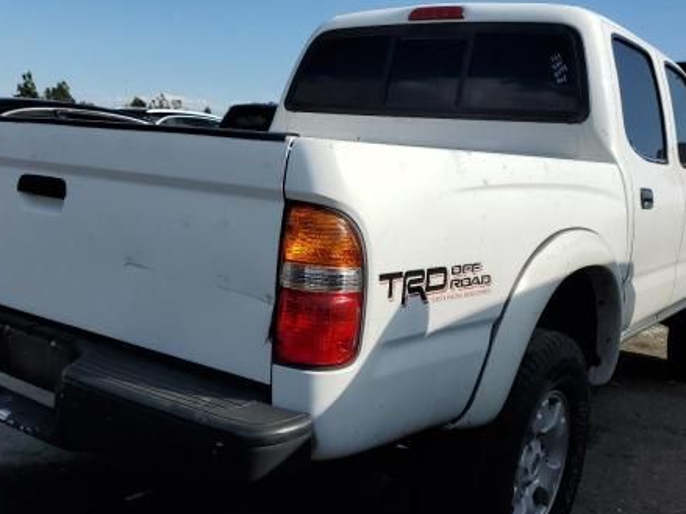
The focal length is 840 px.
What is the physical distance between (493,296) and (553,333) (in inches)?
20.0

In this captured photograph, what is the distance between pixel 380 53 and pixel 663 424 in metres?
2.64

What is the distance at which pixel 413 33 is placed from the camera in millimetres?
4051

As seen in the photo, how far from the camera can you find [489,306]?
2.45m

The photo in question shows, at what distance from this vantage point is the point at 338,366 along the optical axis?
2018mm

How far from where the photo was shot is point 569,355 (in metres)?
2.85

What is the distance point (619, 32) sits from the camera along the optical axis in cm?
394

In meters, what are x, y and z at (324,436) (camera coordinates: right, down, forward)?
(-0.05, 0.44, 2.03)

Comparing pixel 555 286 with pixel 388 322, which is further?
pixel 555 286

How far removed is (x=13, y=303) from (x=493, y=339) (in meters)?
1.52

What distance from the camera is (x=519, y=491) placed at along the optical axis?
2810 millimetres

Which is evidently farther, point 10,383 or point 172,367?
point 10,383

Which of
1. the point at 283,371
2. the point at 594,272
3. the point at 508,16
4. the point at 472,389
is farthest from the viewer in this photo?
the point at 508,16

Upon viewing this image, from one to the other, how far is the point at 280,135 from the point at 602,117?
192 centimetres

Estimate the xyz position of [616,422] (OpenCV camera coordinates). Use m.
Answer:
(1.55, 0.94, 4.81)

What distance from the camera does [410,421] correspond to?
2.24 metres

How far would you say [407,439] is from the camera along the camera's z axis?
2.51 metres

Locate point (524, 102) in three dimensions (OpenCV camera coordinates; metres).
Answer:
(0.78, -0.67, 3.72)

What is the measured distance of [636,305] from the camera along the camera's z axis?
12.5 feet

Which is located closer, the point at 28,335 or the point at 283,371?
the point at 283,371

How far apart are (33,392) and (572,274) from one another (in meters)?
1.87

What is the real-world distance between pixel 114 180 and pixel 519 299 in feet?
4.05

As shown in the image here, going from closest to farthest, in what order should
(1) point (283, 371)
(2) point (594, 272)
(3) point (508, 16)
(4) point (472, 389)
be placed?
(1) point (283, 371), (4) point (472, 389), (2) point (594, 272), (3) point (508, 16)
